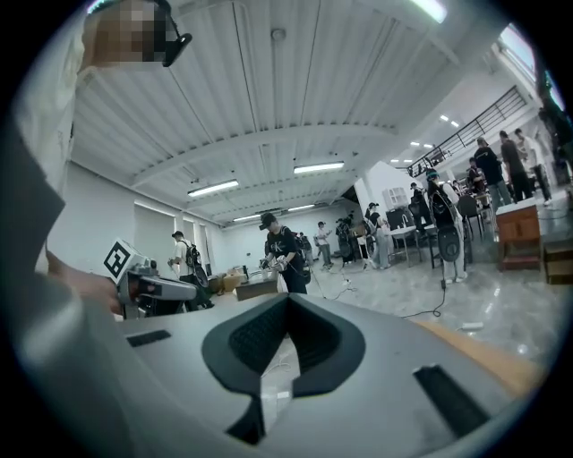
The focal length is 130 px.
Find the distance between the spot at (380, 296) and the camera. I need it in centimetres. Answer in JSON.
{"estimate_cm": 171.8}
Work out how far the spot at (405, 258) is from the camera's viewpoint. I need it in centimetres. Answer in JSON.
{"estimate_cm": 288.0}
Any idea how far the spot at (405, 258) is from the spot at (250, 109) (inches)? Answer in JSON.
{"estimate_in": 186.0}
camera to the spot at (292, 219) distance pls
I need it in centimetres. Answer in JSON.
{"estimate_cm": 502.1}
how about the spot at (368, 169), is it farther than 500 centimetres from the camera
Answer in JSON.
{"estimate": false}
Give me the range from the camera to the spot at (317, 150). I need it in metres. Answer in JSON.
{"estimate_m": 2.853}
